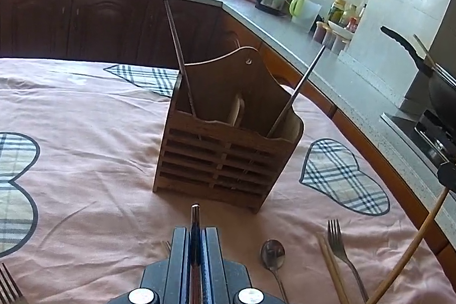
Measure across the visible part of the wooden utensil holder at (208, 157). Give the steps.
Actual size ≈ 20.3 cm
Edges: (218, 200), (251, 47)
Apparent size = √((251 - 218)² + (200 - 47)²) = 157 px
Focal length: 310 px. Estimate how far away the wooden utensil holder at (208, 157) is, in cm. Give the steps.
Depth = focal length × actual size / apparent size = 310 × 20.3 / 157 = 40.1 cm
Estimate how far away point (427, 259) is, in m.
0.420
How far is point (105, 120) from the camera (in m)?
0.509
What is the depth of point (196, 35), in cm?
152.5
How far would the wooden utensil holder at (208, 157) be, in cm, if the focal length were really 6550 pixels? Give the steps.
Depth = focal length × actual size / apparent size = 6550 × 20.3 / 157 = 846.9 cm
